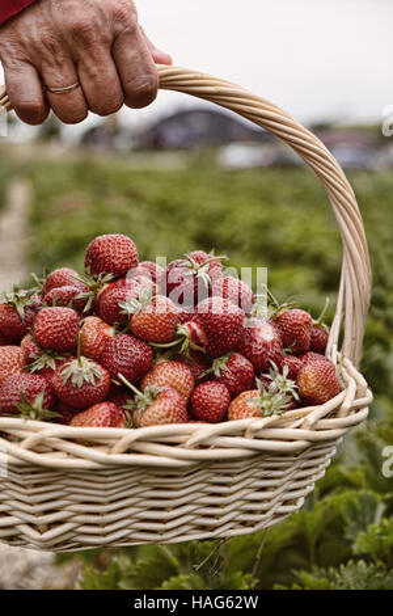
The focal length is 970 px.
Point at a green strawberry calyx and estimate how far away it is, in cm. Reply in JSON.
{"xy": [275, 393], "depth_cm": 52.3}
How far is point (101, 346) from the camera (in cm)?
53.6
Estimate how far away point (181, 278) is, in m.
0.57
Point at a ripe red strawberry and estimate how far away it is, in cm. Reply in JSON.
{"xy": [263, 400], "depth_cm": 49.9}
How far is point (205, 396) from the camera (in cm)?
51.5
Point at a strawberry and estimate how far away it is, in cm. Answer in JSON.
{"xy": [156, 405], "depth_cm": 49.5}
